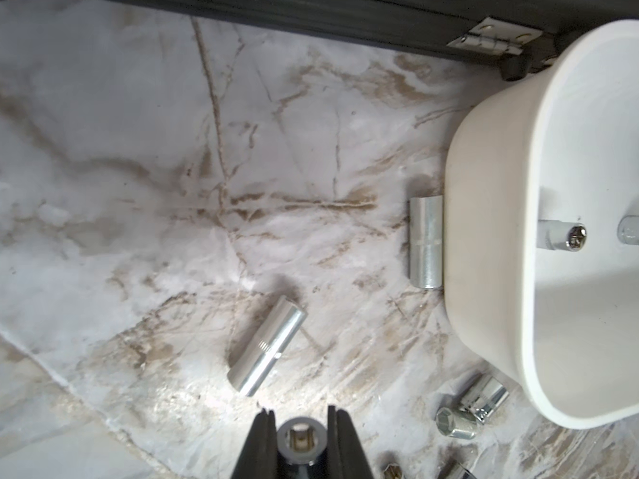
In this photo, of the desktop at [98, 206] and the small chrome socket at [302, 440], the more distant one is the desktop.
In this photo, of the surface at [411, 158] and the white storage box at [490, 255], the more distant one is the surface at [411, 158].
In this photo, of the surface at [304, 319] and the surface at [505, 157], the more distant one is the surface at [304, 319].
In this photo, of the surface at [19, 349] and the surface at [436, 67], the more distant one is the surface at [436, 67].
The depth of the surface at [185, 223] is 148 mm.
The surface at [62, 105] sits 128 mm from the camera.
